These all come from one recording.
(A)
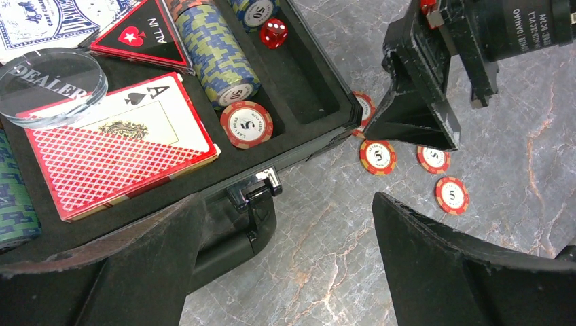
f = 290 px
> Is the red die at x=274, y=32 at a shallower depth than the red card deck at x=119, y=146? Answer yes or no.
no
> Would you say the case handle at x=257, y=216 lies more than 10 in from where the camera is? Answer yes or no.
no
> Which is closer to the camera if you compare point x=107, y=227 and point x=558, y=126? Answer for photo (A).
point x=107, y=227
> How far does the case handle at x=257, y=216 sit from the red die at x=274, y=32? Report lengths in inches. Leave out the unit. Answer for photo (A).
6.1
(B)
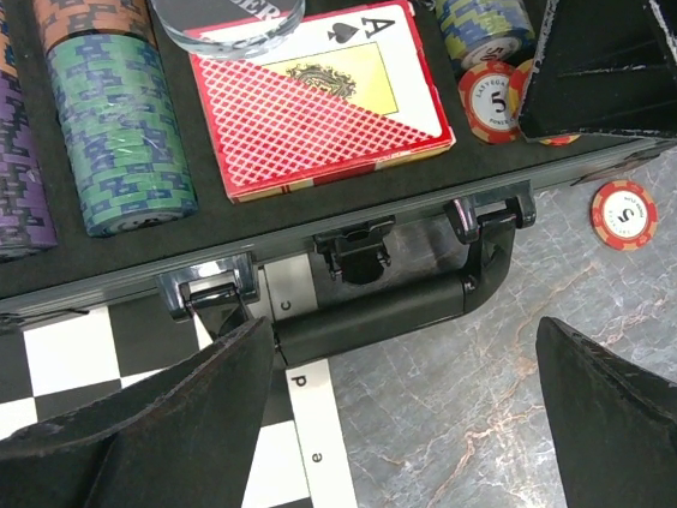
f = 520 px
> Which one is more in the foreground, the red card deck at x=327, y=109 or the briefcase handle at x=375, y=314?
red card deck
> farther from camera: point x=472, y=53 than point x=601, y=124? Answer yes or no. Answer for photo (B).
yes
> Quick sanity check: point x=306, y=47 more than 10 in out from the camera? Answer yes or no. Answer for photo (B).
no
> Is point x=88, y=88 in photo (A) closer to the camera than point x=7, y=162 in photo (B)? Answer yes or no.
yes
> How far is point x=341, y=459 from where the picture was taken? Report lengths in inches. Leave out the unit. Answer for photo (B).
9.8
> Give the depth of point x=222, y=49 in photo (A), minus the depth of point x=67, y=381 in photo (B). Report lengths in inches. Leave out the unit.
-2.1
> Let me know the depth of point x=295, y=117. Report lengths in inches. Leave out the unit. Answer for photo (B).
8.1
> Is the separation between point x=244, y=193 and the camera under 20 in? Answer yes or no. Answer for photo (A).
yes
